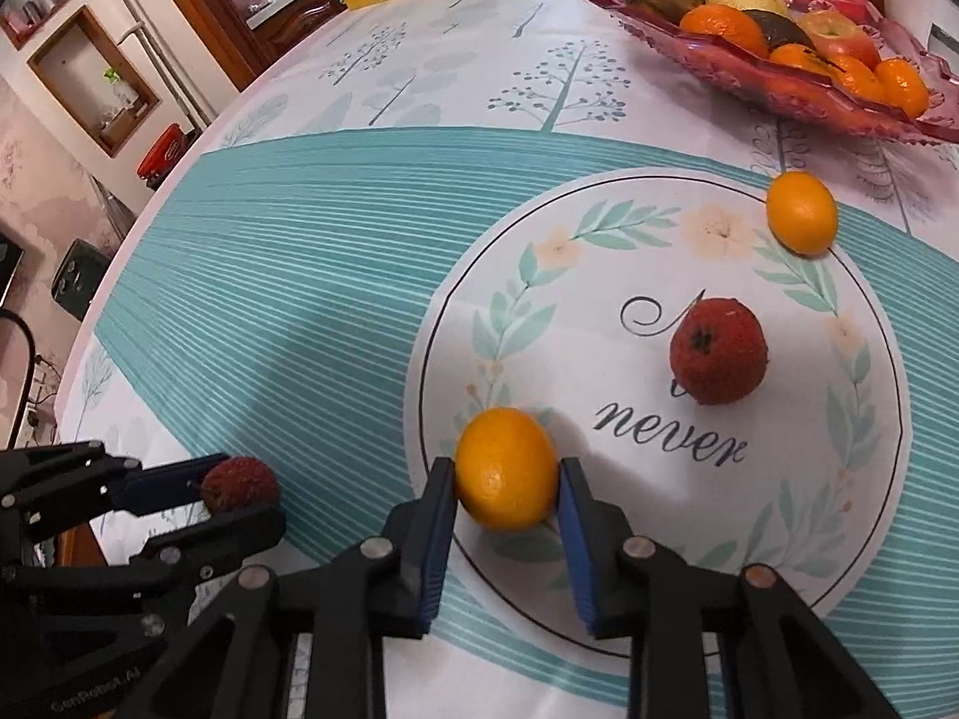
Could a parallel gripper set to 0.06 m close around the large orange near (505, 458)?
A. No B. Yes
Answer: B.
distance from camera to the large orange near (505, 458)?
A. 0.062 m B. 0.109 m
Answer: B.
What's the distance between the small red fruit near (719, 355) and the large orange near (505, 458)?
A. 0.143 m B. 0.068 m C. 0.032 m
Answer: B.
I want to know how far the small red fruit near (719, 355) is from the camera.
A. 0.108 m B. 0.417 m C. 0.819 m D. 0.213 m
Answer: A.
